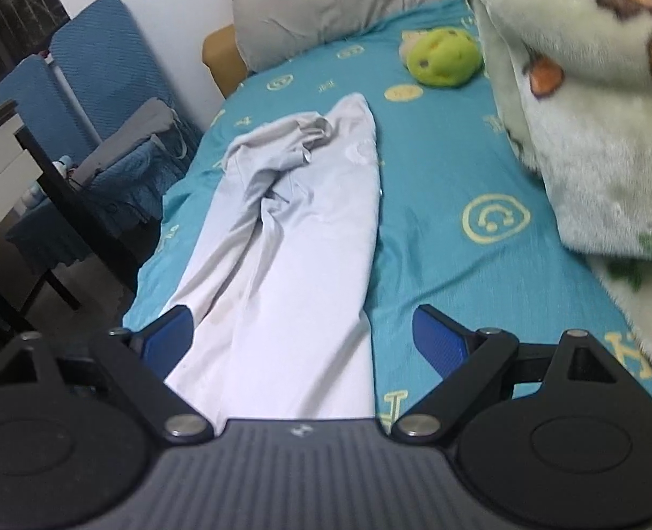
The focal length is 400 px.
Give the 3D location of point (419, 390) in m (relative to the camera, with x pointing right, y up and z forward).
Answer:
(0.069, -0.095, 0.282)

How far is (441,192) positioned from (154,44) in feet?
4.135

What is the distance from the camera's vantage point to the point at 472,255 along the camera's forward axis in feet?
1.148

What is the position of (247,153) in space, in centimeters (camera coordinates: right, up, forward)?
(-12.1, 17.2, 59.1)

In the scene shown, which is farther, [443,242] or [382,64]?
[382,64]

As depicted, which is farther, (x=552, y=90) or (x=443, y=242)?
(x=443, y=242)

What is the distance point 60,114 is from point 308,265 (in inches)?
56.91

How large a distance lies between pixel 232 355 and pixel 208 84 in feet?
4.015

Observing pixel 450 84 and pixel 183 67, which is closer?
pixel 450 84

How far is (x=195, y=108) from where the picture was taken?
1.348 m

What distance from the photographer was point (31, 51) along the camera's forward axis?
1.178 metres

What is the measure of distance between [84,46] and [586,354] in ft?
5.207

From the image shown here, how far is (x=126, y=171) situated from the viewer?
1.021 m

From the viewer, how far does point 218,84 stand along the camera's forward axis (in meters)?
1.172

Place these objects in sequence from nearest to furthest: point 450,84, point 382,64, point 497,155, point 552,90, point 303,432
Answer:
point 303,432, point 552,90, point 497,155, point 450,84, point 382,64

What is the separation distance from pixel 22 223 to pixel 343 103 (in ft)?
3.910

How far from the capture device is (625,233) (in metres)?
0.214

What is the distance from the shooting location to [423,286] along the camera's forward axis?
1.111 ft

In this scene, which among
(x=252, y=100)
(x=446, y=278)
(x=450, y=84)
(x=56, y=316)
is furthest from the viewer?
(x=56, y=316)

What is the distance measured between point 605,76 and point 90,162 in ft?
4.355

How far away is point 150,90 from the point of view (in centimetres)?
123.4

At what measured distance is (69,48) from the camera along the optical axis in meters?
1.079

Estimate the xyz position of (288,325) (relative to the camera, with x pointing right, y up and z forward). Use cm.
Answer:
(-3.2, -5.4, 35.0)
